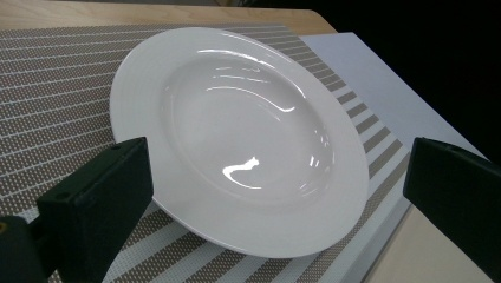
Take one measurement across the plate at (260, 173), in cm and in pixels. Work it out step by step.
Physical size ≈ 19.8 cm
Opposite edges: (121, 64), (355, 221)
Apparent size = √((355 − 121)² + (221 − 64)²) = 282 px
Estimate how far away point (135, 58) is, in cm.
18.5
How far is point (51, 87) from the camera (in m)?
0.184
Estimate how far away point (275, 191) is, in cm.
20.4
